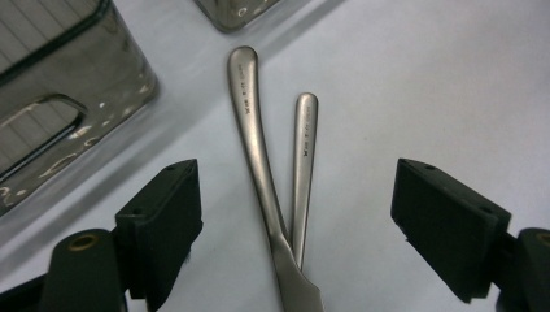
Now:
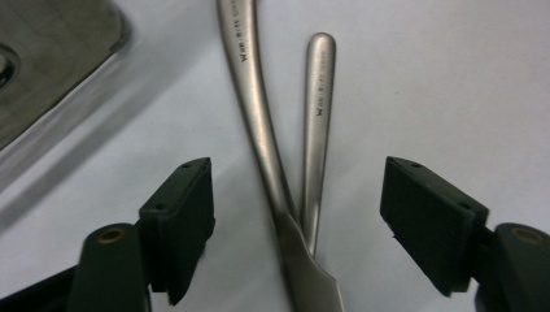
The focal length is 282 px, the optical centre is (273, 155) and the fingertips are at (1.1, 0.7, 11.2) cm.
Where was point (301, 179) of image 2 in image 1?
[291, 207]
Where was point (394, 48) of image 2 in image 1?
[362, 105]
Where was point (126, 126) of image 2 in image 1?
[151, 161]
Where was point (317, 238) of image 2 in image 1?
[303, 254]
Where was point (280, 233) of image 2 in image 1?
[274, 250]
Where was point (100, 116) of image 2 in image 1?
[130, 152]
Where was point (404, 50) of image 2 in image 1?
[369, 106]
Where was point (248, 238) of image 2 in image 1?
[243, 252]
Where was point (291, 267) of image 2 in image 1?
[282, 278]
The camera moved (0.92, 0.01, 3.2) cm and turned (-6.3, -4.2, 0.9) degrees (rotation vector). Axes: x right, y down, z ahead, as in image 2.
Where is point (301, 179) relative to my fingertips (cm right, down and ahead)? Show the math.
Match in image 1: (291, 207)
Lens distortion: small
Corrected for the turn = (291, 207) rotated by (6.3, 4.2, -0.9) degrees = (312, 175)
Disparity in x = 312 - 301 = 11 px
Pixels from centre = 312 - 273 = 39 px
Depth = (focal length × move right - pixels from centre × move ahead) / disparity = (282 × 0.92 - 39 × 3.2) / 11 = (259.44 - 124.8) / 11 = 134.64 / 11 = 12.2 cm
Right of the camera = (x - centre x) × depth / focal length = (301 - 273) × 12.2 / 282 = 1.2 cm
Down from the camera = (y - centre y) × depth / focal length = (179 - 155) × 12.2 / 282 = 1.0 cm
From the fingertips = (right, down, depth) - fingertips = (1.2, 1.0, 12.2) - (1.1, 0.7, 11.2) = (0.1, 0.3, 1.0) cm
Between the fingers? maybe
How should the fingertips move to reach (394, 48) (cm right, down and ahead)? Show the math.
Match in image 1: (362, 105)
Lens distortion: small
Corrected for the turn = (362, 105) rotated by (6.3, 4.2, -0.9) degrees = (387, 69)
Disparity in y = 69 - 48 = 21 px
Pixels from centre = 69 - 155 = -86 px
Depth = (focal length × move down - pixels from centre × move ahead) / disparity = (282 × 0.01 - (-86) × 3.2) / 21 = (2.82 - (-275.2)) / 21 = 278.02 / 21 = 13.2 cm
Right of the camera = (x - centre x) × depth / focal length = (394 - 273) × 13.2 / 282 = 5.7 cm
Down from the camera = (y - centre y) × depth / focal length = (48 - 155) × 13.2 / 282 = -5.0 cm
From the fingertips = (right, down, depth) - fingertips = (5.7, -5.0, 13.2) - (1.1, 0.7, 11.2) = (4.6, -5.7, 2.0) cm
Between the fingers? no
